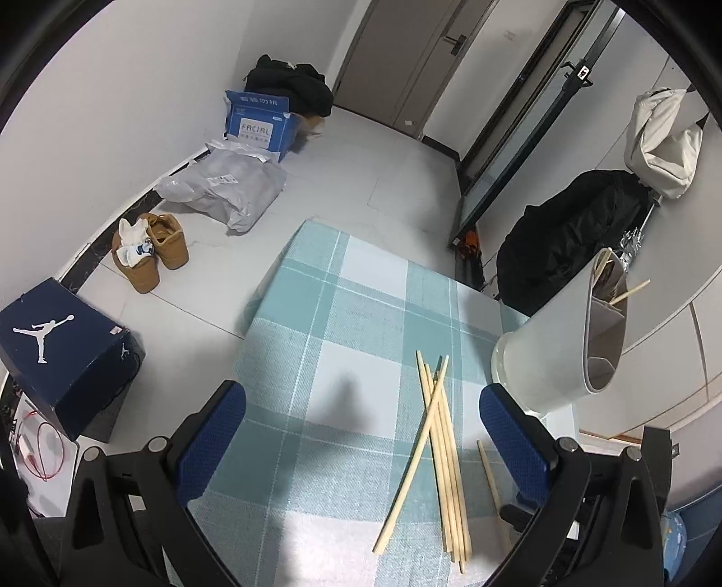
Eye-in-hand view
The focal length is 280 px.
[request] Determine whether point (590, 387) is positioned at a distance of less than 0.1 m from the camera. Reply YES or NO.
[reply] NO
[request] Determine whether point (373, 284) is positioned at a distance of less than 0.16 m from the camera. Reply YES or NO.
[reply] NO
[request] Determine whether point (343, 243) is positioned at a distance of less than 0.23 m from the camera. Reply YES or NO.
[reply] NO
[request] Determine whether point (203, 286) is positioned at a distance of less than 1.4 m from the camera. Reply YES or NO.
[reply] YES
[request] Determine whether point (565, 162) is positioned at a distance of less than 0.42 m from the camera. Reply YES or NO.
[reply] NO
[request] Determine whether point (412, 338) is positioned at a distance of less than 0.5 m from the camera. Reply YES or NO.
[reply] YES
